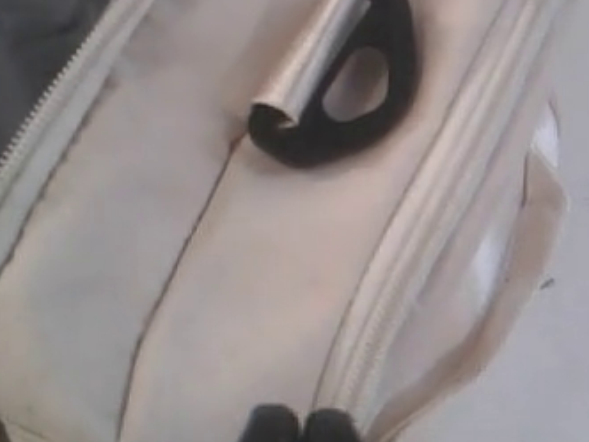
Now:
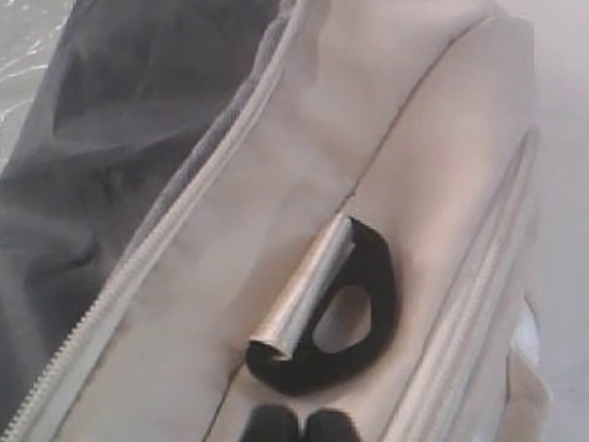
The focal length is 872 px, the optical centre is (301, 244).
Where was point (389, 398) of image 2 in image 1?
[405, 168]
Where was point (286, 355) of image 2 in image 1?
[292, 121]
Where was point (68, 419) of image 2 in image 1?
[52, 180]
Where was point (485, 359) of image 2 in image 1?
[511, 131]
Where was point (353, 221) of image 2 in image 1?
out of view
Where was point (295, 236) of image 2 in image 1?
out of view
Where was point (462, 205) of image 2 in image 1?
out of view
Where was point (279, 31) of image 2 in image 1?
out of view
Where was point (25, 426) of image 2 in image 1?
[5, 184]
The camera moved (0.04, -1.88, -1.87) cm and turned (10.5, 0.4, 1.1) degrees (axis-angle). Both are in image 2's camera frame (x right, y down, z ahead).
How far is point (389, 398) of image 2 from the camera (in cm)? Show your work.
In image 1: (405, 168)
Lens distortion: small
Corrected for the turn = (405, 168) rotated by (-10.5, -0.4, -1.1) degrees = (399, 326)
Parallax in y = 326 - 398 = -72 px
Pixels from centre = 326 - 244 = 82 px
Depth = (focal length · move down - pixels from centre · move ahead) / parallax = (872 · (-1.88) - 82 · (-1.87)) / (-72) = (-1639.36 - (-153.34)) / (-72) = -1486.02 / (-72) = 20.6 cm
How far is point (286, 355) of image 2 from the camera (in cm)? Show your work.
In image 1: (292, 121)
Lens distortion: small
Corrected for the turn = (292, 121) rotated by (-10.5, -0.4, -1.1) degrees = (285, 282)
Parallax in y = 282 - 355 = -73 px
Pixels from centre = 282 - 244 = 38 px
Depth = (focal length · move down - pixels from centre · move ahead) / parallax = (872 · (-1.88) - 38 · (-1.87)) / (-73) = (-1639.36 - (-71.06)) / (-73) = -1568.3 / (-73) = 21.5 cm
